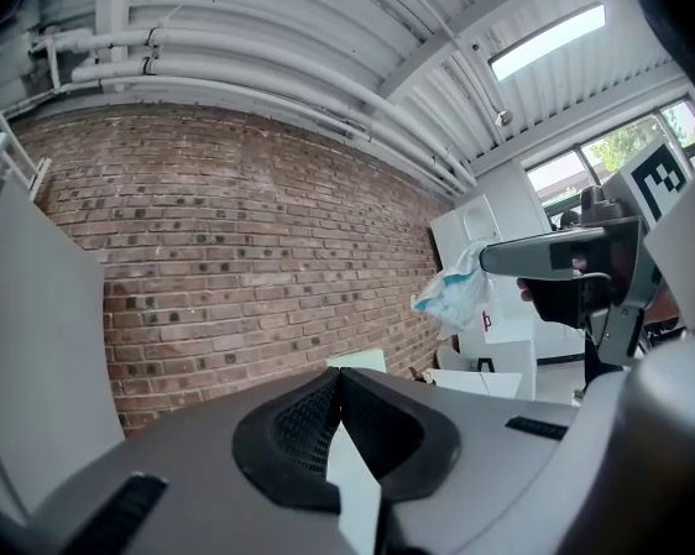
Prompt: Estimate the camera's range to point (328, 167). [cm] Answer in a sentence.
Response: Measured from the camera, point (328, 167) is 112.8cm away.

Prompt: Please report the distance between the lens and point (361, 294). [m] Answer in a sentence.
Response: From where the picture was taken, point (361, 294) is about 1.031m away.

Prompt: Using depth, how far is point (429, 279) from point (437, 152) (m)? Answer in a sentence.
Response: The Euclidean distance from point (429, 279) to point (437, 152) measures 1.256m.

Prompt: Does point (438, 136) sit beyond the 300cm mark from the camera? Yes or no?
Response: no

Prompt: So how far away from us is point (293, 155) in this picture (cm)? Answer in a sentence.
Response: Point (293, 155) appears at a camera distance of 97.7cm.

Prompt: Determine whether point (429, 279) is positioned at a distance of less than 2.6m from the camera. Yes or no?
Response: yes

